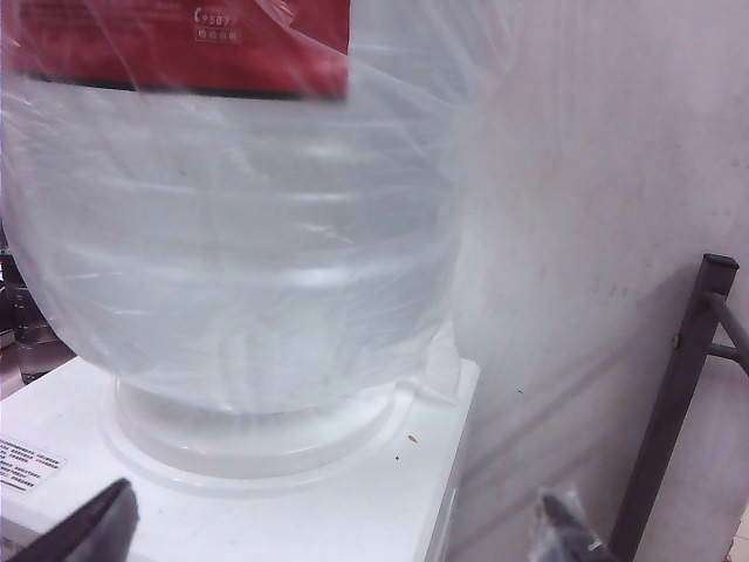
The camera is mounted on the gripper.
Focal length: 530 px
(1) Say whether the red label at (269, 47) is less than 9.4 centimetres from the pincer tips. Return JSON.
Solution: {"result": false}
